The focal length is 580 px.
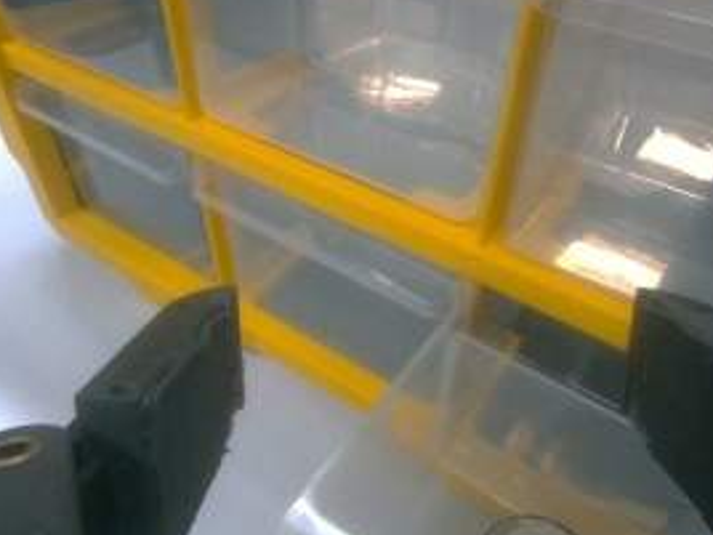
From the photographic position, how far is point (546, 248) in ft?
0.525

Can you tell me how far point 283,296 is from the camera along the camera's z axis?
10.28 inches

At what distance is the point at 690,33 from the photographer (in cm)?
10.4

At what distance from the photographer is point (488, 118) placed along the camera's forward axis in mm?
152

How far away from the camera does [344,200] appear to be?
7.49 inches

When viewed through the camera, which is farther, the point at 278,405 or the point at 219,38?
the point at 278,405

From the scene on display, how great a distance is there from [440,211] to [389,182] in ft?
0.064

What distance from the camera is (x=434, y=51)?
15.0 cm

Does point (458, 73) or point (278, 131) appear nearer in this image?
point (458, 73)

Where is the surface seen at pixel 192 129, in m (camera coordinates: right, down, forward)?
(-0.061, -0.051, 0.219)

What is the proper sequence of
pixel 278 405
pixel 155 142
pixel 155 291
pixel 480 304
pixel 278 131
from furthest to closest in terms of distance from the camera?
pixel 155 291 → pixel 278 405 → pixel 155 142 → pixel 278 131 → pixel 480 304

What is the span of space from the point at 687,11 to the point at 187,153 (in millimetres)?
179

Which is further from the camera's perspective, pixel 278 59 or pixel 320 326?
pixel 320 326

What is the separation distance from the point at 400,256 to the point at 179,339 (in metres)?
0.115

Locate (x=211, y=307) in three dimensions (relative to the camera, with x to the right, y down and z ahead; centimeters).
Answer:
(-2.2, 0.6, 9.1)

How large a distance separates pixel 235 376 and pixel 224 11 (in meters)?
0.136

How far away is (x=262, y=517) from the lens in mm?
228

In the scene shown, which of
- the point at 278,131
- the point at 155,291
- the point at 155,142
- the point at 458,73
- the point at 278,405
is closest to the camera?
the point at 458,73

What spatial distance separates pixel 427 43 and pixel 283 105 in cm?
6.1

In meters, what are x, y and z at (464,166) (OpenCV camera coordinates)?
(0.031, -0.029, 0.164)

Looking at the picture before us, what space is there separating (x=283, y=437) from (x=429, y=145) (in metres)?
0.151

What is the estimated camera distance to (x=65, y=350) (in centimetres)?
28.9

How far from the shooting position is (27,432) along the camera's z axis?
0.215 feet
